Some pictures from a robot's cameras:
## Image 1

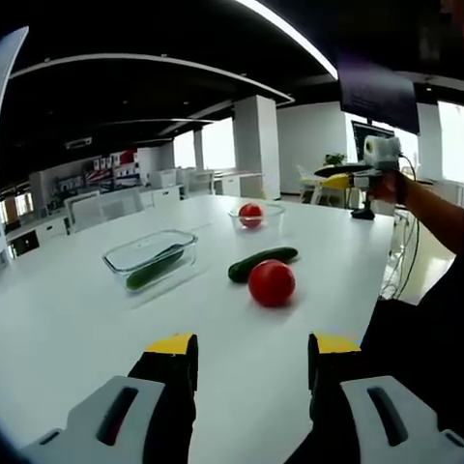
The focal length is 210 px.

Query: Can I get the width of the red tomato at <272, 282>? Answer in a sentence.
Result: Edge to edge, the red tomato at <272, 282> spans 2.7 inches.
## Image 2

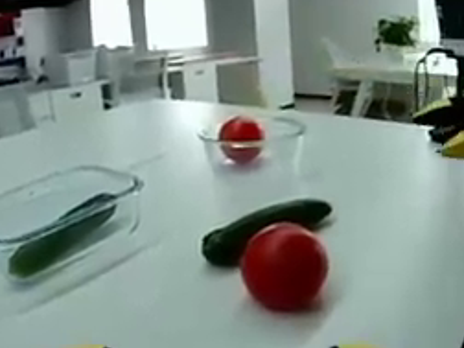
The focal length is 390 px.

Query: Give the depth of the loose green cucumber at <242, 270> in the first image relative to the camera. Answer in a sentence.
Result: The camera's distance to the loose green cucumber at <242, 270> in the first image comes out to 14.1 inches.
